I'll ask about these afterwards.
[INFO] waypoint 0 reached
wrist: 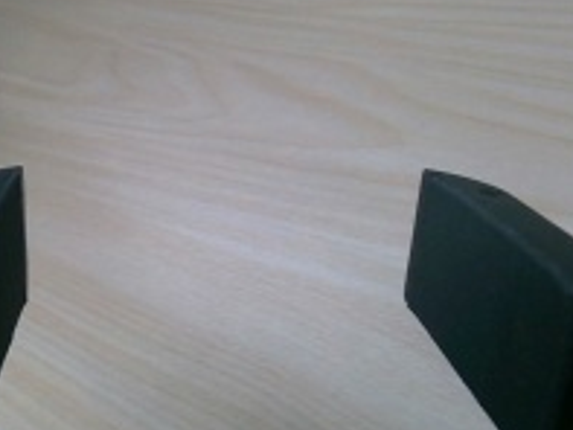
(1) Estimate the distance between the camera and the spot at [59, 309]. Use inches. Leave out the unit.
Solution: 6.5
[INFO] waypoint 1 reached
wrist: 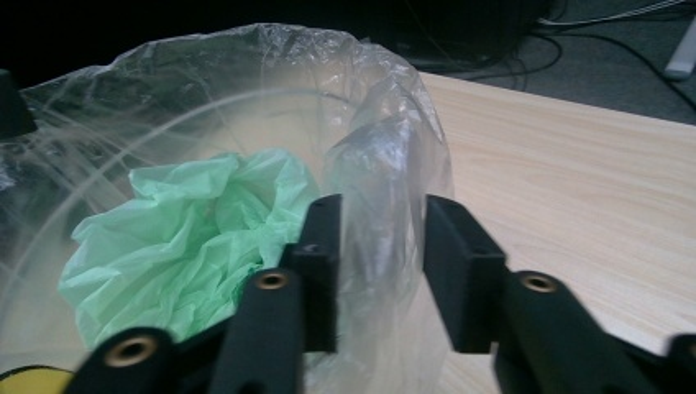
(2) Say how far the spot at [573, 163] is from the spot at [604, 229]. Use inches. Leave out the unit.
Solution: 2.7
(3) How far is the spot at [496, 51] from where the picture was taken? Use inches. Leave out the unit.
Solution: 60.2
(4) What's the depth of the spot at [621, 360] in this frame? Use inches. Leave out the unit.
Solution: 1.8
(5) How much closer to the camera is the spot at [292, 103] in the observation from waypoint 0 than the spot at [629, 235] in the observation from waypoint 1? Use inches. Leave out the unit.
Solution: 2.1
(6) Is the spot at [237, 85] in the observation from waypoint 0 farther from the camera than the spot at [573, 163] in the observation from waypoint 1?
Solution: Nope.
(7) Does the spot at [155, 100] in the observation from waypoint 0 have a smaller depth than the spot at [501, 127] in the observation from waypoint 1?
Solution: Yep.
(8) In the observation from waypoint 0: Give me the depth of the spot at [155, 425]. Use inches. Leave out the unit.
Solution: 5.5
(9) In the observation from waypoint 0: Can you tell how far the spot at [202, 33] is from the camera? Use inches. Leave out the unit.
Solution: 9.3
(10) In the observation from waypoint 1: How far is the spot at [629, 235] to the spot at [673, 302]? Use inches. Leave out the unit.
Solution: 2.0
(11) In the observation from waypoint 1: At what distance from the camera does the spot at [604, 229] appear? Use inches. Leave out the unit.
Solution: 10.2
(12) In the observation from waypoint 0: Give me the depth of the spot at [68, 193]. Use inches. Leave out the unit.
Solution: 7.6
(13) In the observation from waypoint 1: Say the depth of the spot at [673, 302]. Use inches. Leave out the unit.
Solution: 8.6
